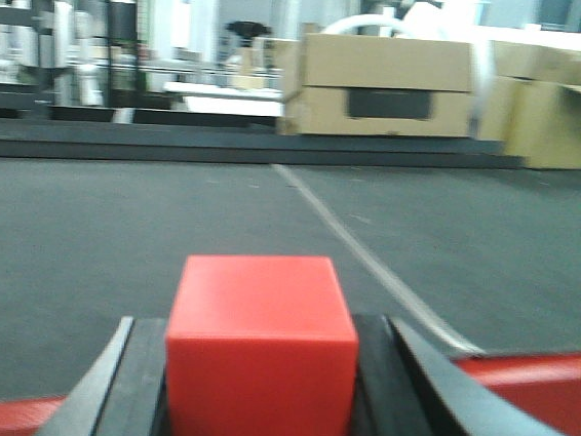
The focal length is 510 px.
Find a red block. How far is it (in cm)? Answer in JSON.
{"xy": [263, 339], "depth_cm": 8.6}
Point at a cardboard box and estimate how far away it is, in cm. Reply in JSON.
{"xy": [545, 133], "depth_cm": 130.3}
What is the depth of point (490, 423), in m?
0.08
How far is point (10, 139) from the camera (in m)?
1.24
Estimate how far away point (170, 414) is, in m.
0.09
